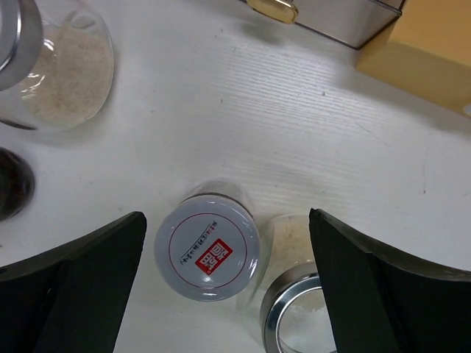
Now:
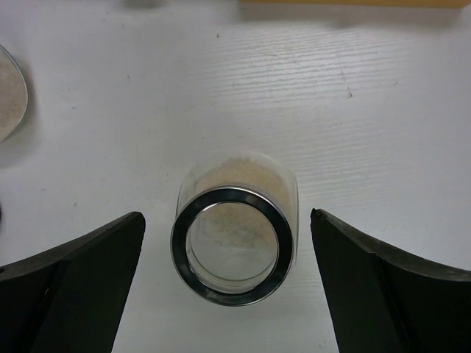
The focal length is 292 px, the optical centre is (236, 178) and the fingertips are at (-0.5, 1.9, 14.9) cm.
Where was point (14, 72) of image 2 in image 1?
[107, 57]
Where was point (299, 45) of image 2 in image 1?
[394, 130]
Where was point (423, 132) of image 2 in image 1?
out of view
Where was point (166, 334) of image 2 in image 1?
out of view
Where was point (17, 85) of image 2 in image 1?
[106, 72]
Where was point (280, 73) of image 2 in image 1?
[368, 149]
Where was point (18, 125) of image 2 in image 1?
[95, 114]
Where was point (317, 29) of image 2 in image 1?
[416, 122]
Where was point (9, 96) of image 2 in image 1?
[94, 81]
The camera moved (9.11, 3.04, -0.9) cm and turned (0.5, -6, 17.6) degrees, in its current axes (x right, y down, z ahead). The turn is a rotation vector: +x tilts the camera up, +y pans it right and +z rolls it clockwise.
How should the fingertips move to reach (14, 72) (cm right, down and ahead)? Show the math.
Same point in image 1: (107, 57)
Lens distortion: small
With the camera's turn undone = (107, 57) rotated by (-0.5, 6, -17.6) degrees = (114, 103)
Parallax in x = 114 - 14 = 100 px
Pixels from centre = 114 - 236 = -122 px
Depth = (focal length · move right - pixels from centre · move ahead) / parallax = (292 · 9.11 - (-122) · (-0.9)) / 100 = (2660.12 - 109.8) / 100 = 2550.32 / 100 = 25.5 cm
Right of the camera ≈ -19.7 cm
Down from the camera ≈ -9.4 cm
From the fingertips = (right, down, depth) - fingertips = (-19.7, -9.4, 25.5) - (-0.5, 1.9, 14.9) = (-19.2, -11.3, 10.6) cm
If I closed now, would that point be between the fingertips? no
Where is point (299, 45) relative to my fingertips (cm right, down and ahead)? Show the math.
Same point in image 1: (394, 130)
Lens distortion: small
With the camera's turn undone = (394, 130) rotated by (-0.5, 6, -17.6) degrees = (412, 77)
Parallax in x = 412 - 299 = 113 px
Pixels from centre = 412 - 236 = 176 px
Depth = (focal length · move right - pixels from centre · move ahead) / parallax = (292 · 9.11 - 176 · (-0.9)) / 113 = (2660.12 - (-158.4)) / 113 = 2818.52 / 113 = 24.9 cm
Right of the camera = (x - centre x) · depth / focal length = (299 - 236) · 24.9 / 292 = 5.4 cm
Down from the camera = (y - centre y) · depth / focal length = (45 - 178) · 24.9 / 292 = -11.3 cm
From the fingertips = (right, down, depth) - fingertips = (5.4, -11.3, 24.9) - (-0.5, 1.9, 14.9) = (5.9, -13.2, 10.0) cm
If I closed now, would that point be between the fingertips? no
